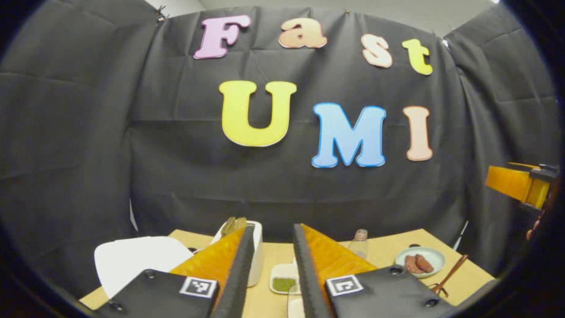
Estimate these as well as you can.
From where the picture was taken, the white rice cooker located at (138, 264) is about 12.8 inches away.
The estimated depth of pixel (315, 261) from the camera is 3.8 inches.
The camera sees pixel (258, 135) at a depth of 32.9 inches.
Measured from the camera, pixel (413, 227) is 33.5 inches away.
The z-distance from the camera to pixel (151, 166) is 31.8 inches.
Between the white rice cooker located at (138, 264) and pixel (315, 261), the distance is 20.2 inches.
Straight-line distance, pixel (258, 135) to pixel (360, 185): 21.1 inches.
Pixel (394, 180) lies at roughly 32.8 inches from the camera.
